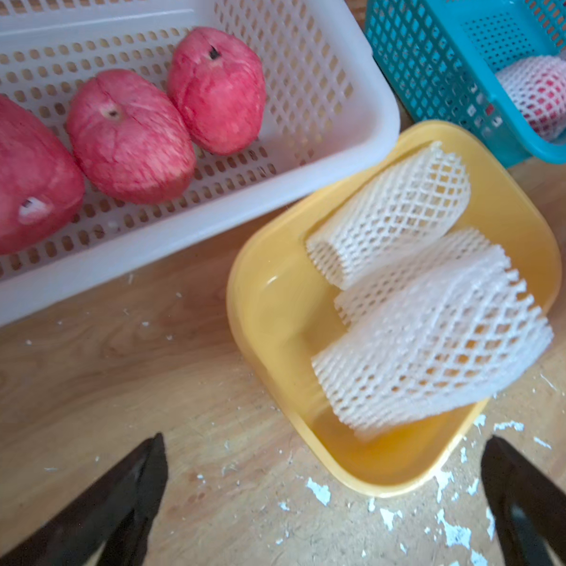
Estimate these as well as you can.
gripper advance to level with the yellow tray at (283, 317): 13.5cm
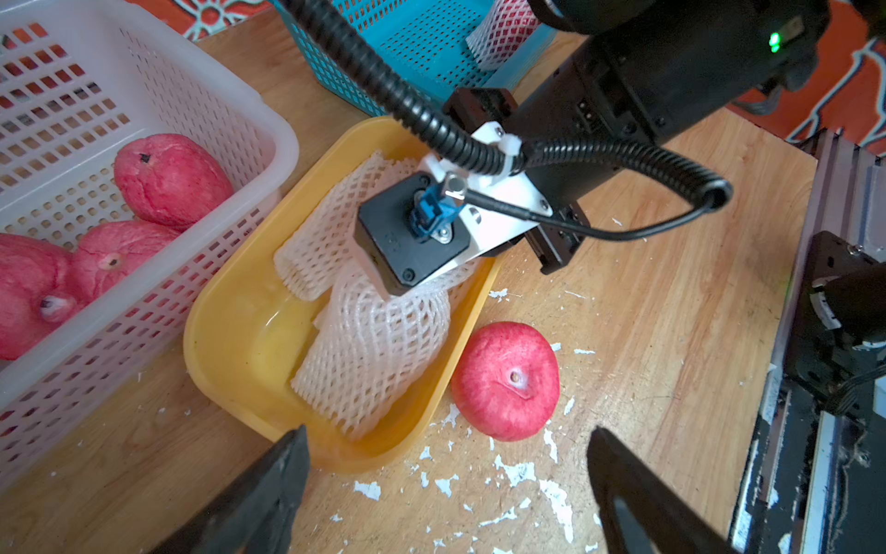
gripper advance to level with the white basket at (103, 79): 25.5cm
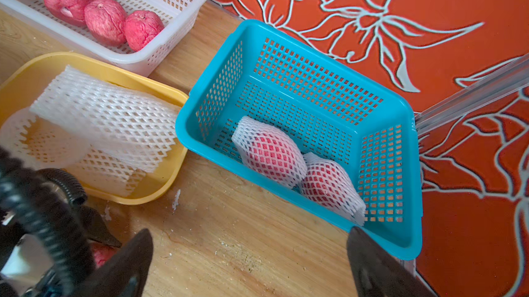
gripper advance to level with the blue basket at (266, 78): 37.5cm
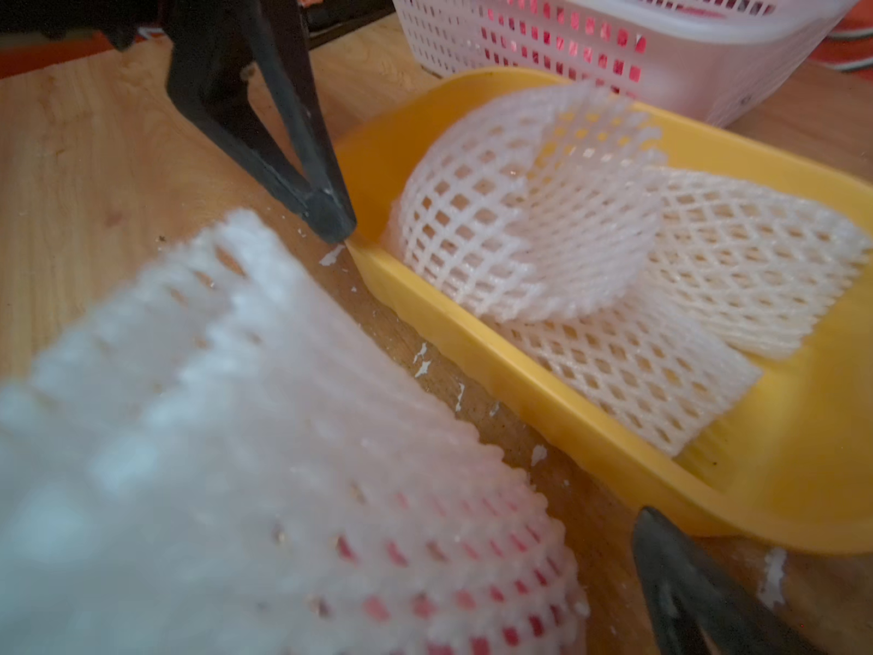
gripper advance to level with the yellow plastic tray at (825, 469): 3.1cm
